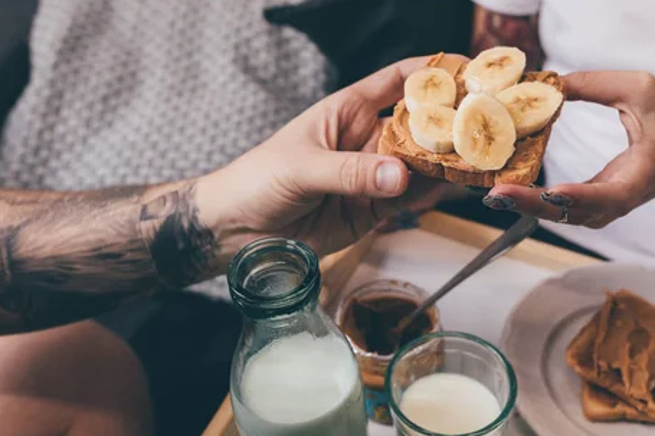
The estimated width of the banana slice at (484, 133) is 34 mm.
Looking through the camera, the toast slice at (455, 163) is about 673 mm away.
From the toast slice at (455, 163) to the banana slice at (484, 133) it is 25 mm.
Side to side, the width of the small glass jar at (372, 357) is about 52 mm.
Measured across, the toast slice at (455, 163) comes to 97 mm.
